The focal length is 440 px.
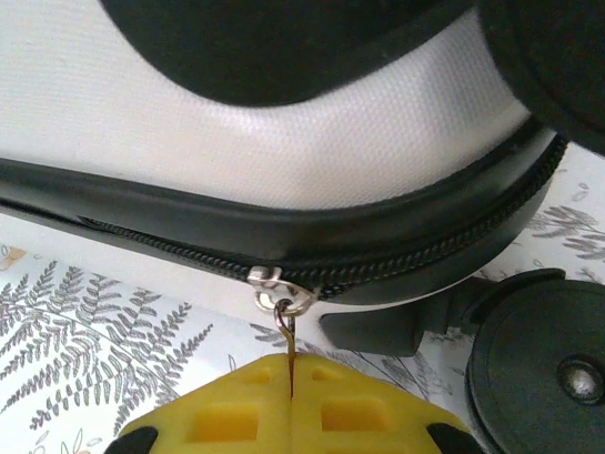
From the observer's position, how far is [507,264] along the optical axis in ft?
0.631

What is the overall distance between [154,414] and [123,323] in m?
0.167

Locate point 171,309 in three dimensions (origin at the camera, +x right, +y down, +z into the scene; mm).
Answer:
(-67, 42, 218)

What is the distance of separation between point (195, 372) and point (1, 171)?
123 millimetres

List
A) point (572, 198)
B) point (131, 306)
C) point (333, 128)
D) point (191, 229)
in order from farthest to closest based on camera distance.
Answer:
1. point (131, 306)
2. point (572, 198)
3. point (191, 229)
4. point (333, 128)

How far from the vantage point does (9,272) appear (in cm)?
26.3

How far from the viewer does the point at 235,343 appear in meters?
0.199

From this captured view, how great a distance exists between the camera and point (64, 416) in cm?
19.5

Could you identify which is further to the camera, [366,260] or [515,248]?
[515,248]

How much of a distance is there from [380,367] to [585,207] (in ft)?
0.394

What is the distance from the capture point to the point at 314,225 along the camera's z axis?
73 millimetres

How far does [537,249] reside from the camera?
194 millimetres

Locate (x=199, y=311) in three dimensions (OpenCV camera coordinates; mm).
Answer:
(-51, 42, 214)

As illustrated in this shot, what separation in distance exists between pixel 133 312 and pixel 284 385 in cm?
16.9

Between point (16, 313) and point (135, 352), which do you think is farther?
point (16, 313)

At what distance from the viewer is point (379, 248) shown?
0.252 feet

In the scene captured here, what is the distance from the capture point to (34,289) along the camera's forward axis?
249mm

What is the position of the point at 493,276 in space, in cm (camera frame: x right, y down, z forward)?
(8.2, 2.1, 19.0)

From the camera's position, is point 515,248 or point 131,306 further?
point 131,306

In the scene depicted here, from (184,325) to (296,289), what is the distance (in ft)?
0.470

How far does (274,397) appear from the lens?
7.3cm

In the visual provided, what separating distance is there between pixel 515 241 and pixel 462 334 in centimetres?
5.3

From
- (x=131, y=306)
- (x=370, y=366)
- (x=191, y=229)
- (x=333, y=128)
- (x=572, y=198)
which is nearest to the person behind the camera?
(x=333, y=128)
